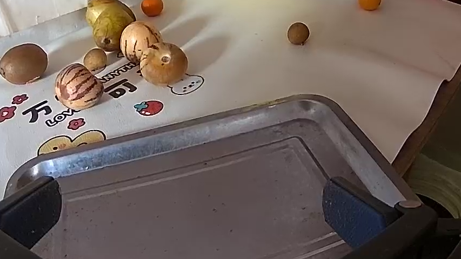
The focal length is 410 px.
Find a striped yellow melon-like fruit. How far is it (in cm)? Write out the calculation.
Pixel: (77, 87)
Opposite edges: (60, 72), (93, 105)
Size in pixels = sqrt((93 - 60)^2 + (105 - 72)^2) = 47 px
Physical size: about 4.9 cm
Distance = focal length * physical size / size in pixels = 410 * 4.9 / 47 = 42.7 cm
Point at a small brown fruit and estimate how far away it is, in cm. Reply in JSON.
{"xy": [23, 65], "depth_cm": 47.2}
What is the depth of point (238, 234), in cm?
27.0
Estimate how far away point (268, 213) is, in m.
0.282
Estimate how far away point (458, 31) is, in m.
0.456
